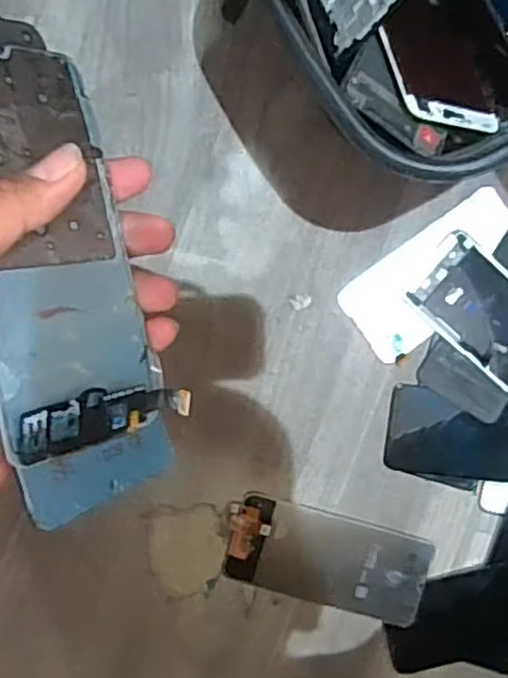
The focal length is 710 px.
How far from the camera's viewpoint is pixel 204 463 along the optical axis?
566 mm

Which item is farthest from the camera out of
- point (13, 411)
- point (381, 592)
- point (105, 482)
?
point (381, 592)

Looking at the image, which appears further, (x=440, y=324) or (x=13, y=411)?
(x=440, y=324)

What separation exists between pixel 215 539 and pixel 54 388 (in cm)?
32.9

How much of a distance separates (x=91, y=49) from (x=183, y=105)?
0.079 m

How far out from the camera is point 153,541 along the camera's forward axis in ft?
1.854

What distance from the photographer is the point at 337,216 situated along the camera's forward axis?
560 millimetres

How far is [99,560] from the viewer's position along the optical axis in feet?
1.856

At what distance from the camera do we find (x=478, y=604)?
542mm

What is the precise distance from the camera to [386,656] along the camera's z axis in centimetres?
56.2

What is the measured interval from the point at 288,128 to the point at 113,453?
1.165 feet

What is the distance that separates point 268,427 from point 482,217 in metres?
0.241

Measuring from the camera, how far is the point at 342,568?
1.811 ft

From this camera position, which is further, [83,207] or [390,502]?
[390,502]

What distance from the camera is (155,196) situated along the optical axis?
568 millimetres

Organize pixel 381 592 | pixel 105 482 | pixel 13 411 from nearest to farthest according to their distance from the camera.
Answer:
1. pixel 13 411
2. pixel 105 482
3. pixel 381 592

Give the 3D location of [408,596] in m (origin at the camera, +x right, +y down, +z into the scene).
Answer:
(0.123, 0.204, 0.546)

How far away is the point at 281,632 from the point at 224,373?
210 millimetres

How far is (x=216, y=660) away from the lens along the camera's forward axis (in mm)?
563

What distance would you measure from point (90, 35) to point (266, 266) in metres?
0.219

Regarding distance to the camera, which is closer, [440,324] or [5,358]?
[5,358]

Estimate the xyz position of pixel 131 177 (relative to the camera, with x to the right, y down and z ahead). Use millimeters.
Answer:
(-50, -68, 312)

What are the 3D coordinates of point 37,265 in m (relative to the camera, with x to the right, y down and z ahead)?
(-0.078, -0.027, 0.276)
